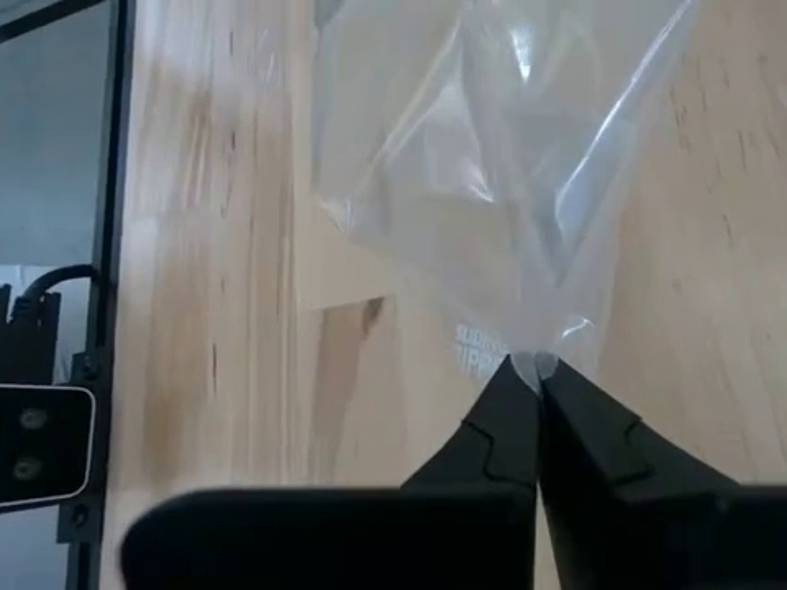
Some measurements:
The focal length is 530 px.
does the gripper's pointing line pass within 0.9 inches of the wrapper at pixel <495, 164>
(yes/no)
No.
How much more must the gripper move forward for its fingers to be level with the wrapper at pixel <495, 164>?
3.6 inches.
